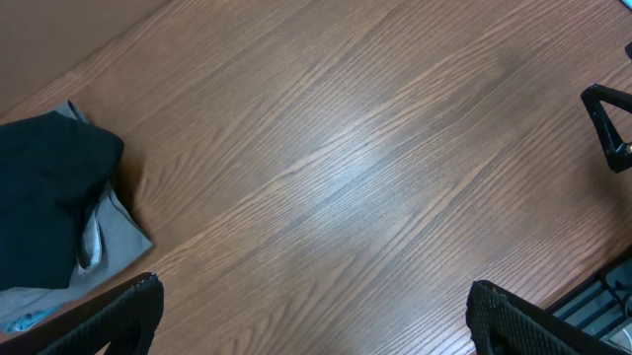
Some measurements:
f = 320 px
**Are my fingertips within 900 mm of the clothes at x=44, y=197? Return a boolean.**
true

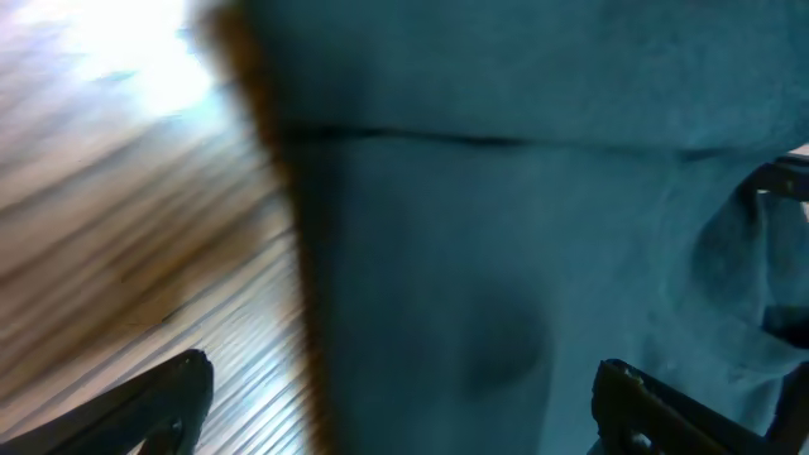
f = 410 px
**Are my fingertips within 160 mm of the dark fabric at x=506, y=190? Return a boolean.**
true

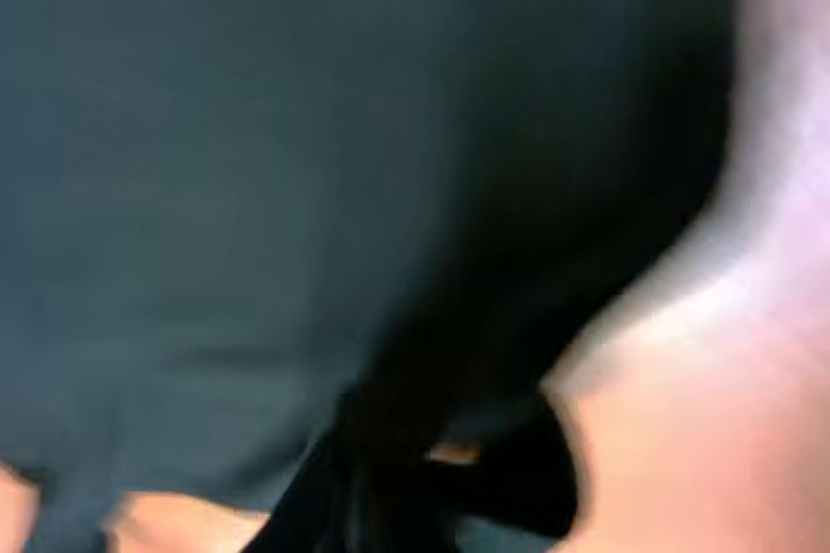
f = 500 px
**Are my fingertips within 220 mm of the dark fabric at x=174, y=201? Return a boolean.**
true

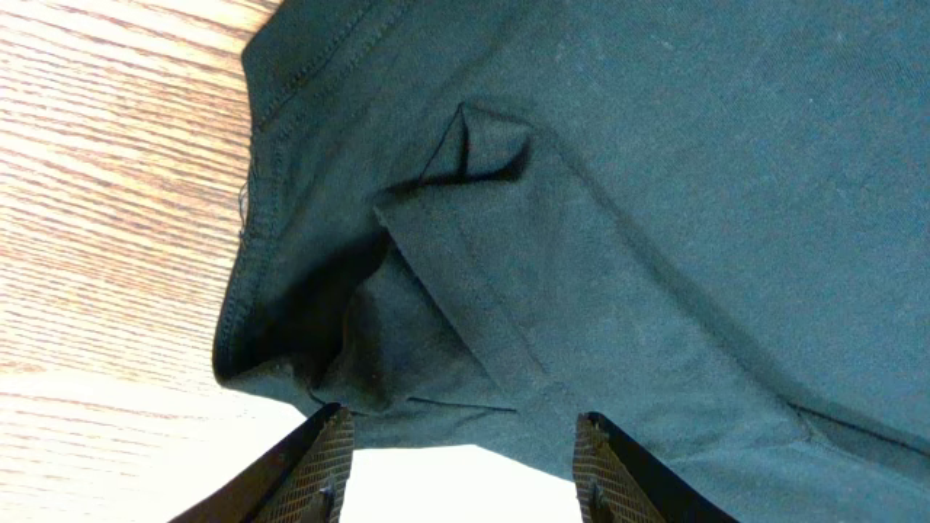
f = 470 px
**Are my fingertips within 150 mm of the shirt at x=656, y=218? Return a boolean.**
true

